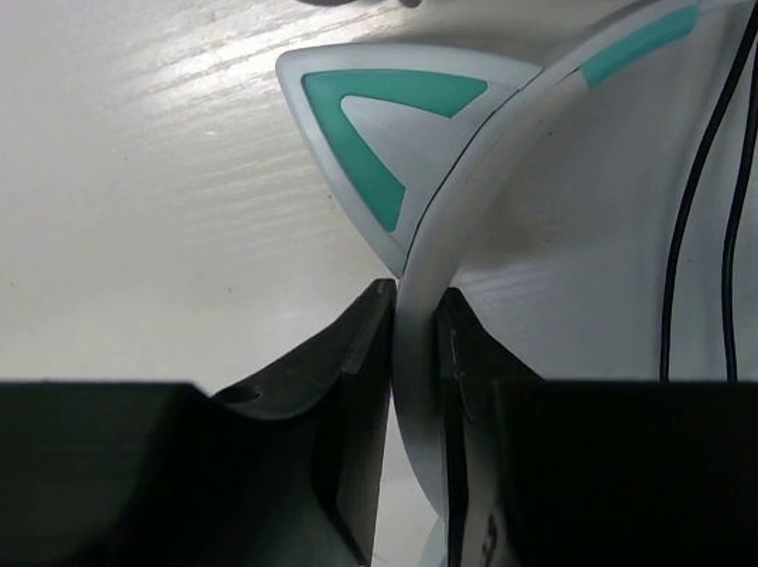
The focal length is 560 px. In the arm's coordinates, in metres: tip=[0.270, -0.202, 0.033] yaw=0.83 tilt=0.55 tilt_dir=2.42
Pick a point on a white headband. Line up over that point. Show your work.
White headband: pixel (465, 172)
Spot straight below the gripper: (413, 295)
Offset right in the image ≈ 0.012 m
Offset up in the image ≈ 0.039 m
Image right, in the arm's axes = (cos(yaw), sin(yaw)) = (cos(0.83), sin(0.83)) = (0.675, 0.738)
Image up, in the arm's axes = (-sin(yaw), cos(yaw)) = (-0.738, 0.675)
Move = offset right × image right + offset up × image up = 0.012 × (0.675, 0.738) + 0.039 × (-0.738, 0.675) = (-0.021, 0.035) m
New position = tip + move = (0.270, -0.202) + (-0.021, 0.035) = (0.249, -0.167) m
Length of the move = √((-0.021)² + 0.035²) = 0.041 m
Lined up before moving (within 0.02 m)? 0.041 ≥ 0.02, so no
